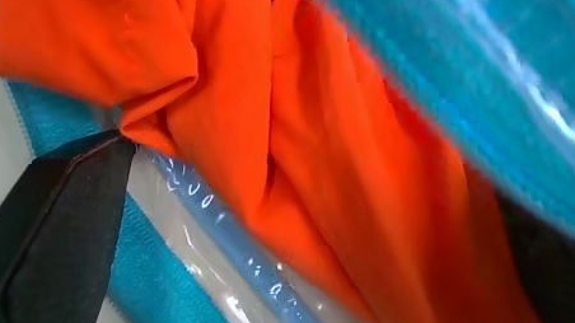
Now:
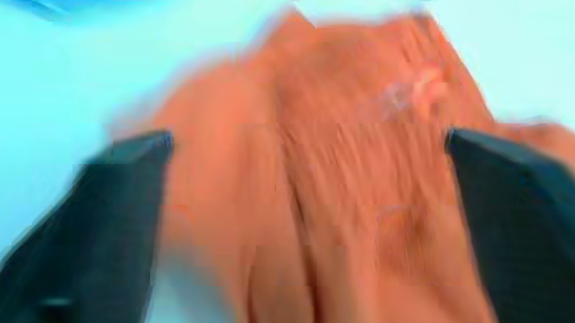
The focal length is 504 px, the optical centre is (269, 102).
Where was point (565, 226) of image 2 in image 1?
on the gripper
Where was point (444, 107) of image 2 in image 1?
out of view
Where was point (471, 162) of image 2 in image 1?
on the gripper
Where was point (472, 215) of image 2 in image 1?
on the gripper
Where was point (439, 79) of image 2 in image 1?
out of view
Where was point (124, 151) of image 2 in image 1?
on the gripper
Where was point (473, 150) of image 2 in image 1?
on the gripper
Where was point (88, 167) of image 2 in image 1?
on the gripper
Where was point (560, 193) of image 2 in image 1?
on the gripper
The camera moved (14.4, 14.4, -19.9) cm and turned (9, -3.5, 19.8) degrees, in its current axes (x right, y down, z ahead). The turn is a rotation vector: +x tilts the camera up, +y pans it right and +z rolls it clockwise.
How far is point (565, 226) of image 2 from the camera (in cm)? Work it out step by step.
Match in image 1: it moves with the camera, so can't triangulate
Estimated depth ≈ 6.6 cm
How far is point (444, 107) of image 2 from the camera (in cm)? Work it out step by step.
Match in image 1: out of view, so can't triangulate
Estimated depth ≈ 21.8 cm
